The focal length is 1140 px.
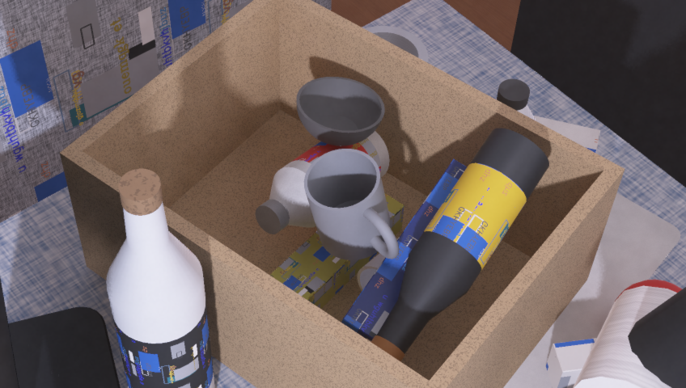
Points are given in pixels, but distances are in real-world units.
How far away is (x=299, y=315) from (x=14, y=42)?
0.59m

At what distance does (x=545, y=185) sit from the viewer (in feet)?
3.53

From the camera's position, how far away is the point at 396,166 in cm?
120.7

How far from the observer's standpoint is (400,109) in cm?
114.2

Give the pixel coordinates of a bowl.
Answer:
(339, 110)

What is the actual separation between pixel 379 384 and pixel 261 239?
1.005 feet

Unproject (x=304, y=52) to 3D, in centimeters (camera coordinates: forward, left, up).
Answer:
(118.5, 4.0, 14.6)

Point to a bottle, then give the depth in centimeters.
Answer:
(158, 295), 87.3 centimeters

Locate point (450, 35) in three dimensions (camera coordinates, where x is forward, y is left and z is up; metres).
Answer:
(1.373, -0.130, 0.191)

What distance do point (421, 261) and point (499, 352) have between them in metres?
0.10

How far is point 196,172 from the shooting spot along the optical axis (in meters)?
1.20

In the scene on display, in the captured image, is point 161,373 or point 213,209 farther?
point 213,209

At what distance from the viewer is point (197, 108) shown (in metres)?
1.13

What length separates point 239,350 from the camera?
1.03m

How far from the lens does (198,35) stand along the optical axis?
4.942 feet

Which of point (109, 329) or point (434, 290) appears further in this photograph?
point (109, 329)

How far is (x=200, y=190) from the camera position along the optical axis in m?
1.20

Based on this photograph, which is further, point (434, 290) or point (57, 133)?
point (57, 133)

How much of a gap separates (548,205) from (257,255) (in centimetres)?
29.2

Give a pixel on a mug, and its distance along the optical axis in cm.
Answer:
(346, 188), 106.1 cm
